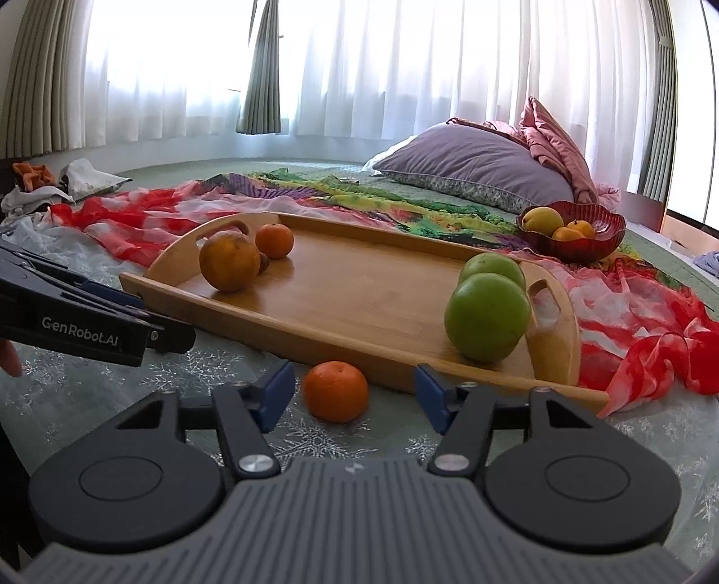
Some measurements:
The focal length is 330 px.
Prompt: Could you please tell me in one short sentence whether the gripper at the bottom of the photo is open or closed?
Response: The gripper is open.

Prompt: Is the surface at [502, 289] or the loose tangerine at [336, 391] the nearer one?
Response: Closer: the loose tangerine at [336, 391]

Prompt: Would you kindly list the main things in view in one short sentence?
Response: In view are a black gripper, a wooden tray, orange and green fruit, a red bowl of fruit, a purple pillow, colorful fabrics and curtains.

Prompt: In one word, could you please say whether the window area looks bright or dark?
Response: Bright

